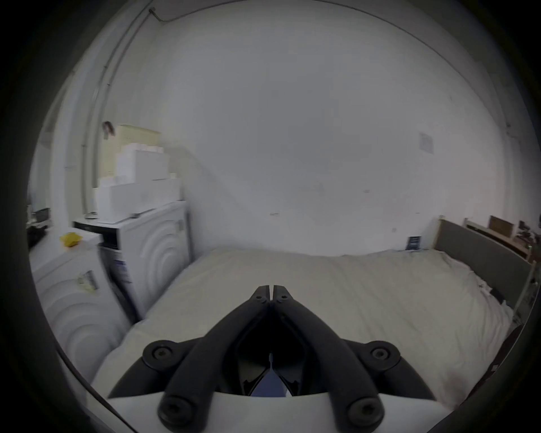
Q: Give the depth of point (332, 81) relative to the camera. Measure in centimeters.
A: 82.6
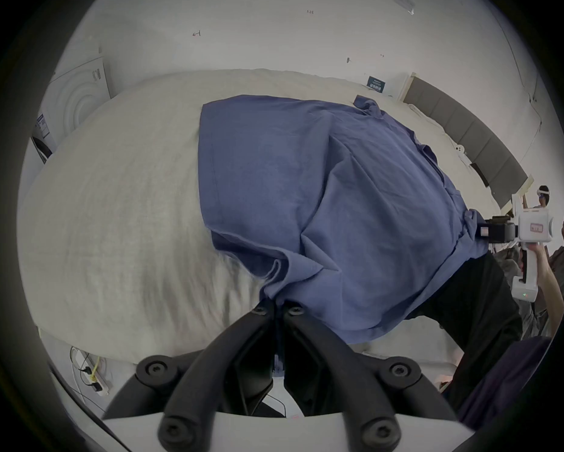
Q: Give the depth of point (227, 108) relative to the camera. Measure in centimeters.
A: 28.1
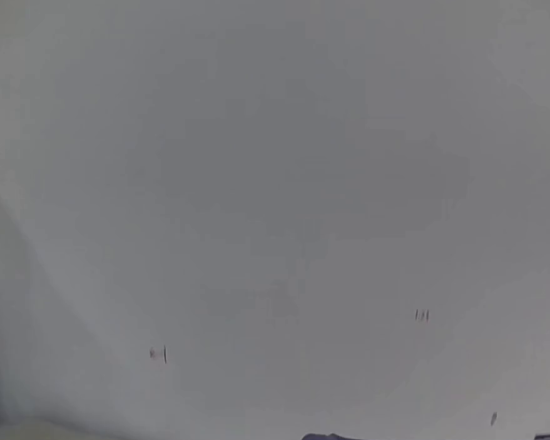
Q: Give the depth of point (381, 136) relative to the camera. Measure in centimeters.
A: 85.2
